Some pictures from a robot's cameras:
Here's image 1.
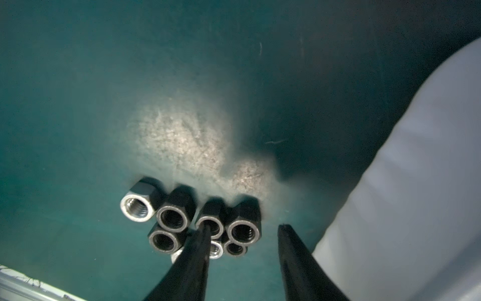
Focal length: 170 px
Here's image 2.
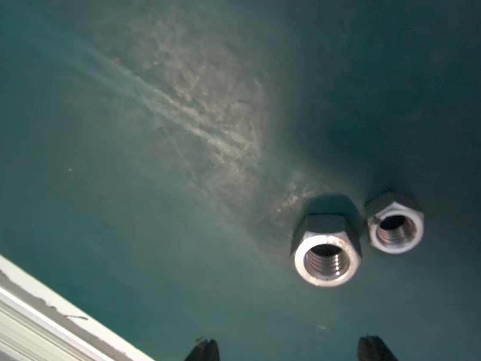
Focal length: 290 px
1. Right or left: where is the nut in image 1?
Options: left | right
left
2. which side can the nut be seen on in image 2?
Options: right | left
right
